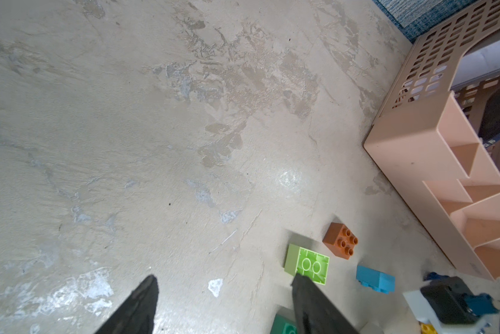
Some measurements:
Would a gripper nudging the blue brick seen at <372, 278> straight to the image's closest side edge push it left or right? Right.
In the camera's view, shifting the gripper which way, right or left, would narrow the sideways gap to the blue brick seen at <372, 278>? Right.
